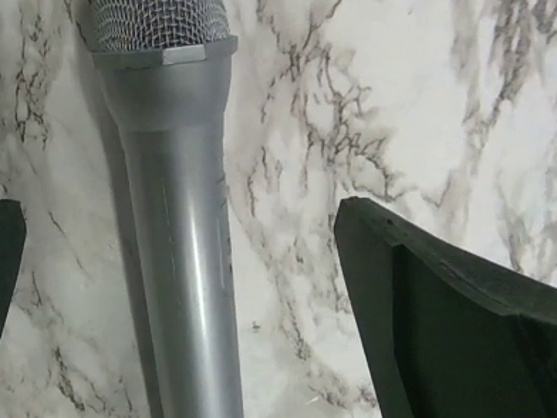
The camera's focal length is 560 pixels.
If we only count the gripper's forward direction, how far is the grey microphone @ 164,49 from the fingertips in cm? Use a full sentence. Looking down the gripper's axis, the fingertips are behind the grey microphone @ 164,49 by 4.6 cm.
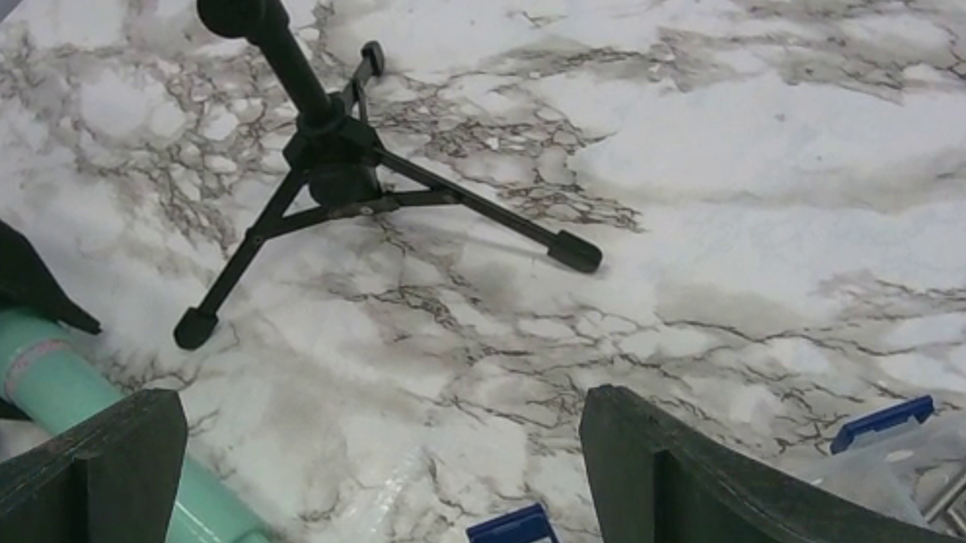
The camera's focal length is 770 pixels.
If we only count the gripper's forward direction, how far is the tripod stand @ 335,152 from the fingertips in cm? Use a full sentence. Looking down the gripper's axis, the fingertips are behind the tripod stand @ 335,152 by 17.7 cm.
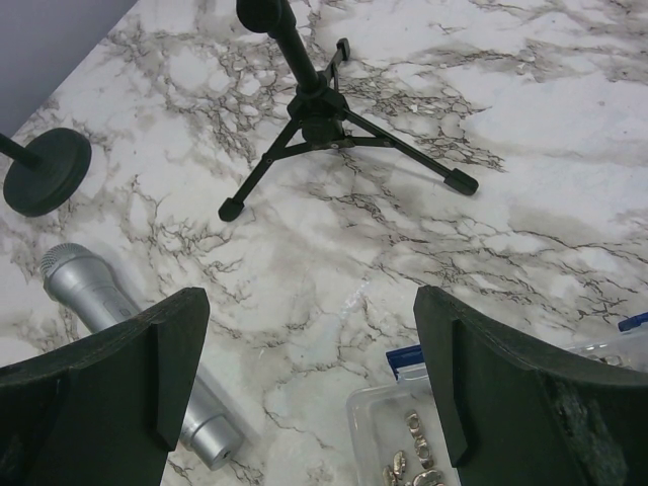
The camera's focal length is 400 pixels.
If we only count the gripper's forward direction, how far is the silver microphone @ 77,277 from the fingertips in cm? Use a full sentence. Looking down the gripper's axis, the fingertips are behind the silver microphone @ 77,277 by 10.2 cm.
